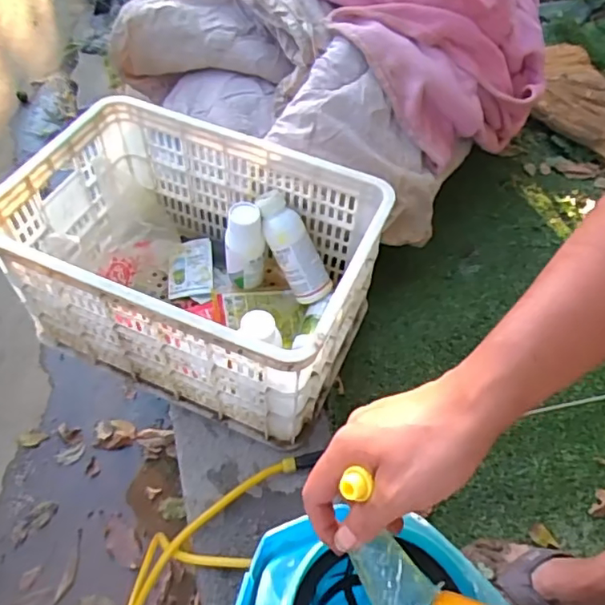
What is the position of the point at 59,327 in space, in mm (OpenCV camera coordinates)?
(-399, 41, 942)

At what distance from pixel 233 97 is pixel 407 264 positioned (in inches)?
18.99

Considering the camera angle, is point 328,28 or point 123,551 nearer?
point 328,28

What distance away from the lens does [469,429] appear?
0.314m

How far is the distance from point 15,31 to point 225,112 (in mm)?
1815

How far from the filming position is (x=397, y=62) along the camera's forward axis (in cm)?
99.3

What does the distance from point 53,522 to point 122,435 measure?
0.229m

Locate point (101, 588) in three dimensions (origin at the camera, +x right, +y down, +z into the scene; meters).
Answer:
(-0.412, 0.586, 1.182)

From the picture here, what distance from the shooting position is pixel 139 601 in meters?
0.866

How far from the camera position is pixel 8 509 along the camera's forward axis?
1269 millimetres

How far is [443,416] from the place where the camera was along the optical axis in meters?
0.321

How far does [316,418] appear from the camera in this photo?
93.4 cm

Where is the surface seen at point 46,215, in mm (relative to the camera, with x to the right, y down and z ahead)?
(-412, -139, 919)

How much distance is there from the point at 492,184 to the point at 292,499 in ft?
2.894

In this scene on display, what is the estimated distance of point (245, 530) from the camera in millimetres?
835

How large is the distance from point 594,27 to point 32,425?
2.036 m

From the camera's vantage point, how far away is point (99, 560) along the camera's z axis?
121.4 centimetres

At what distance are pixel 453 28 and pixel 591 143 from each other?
2.113 feet

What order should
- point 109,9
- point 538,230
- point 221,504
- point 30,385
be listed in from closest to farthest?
point 221,504
point 538,230
point 30,385
point 109,9

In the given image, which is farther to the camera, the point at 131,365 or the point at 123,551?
the point at 123,551

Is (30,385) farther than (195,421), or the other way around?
(30,385)

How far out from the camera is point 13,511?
4.157 ft

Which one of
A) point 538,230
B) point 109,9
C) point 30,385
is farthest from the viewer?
point 109,9
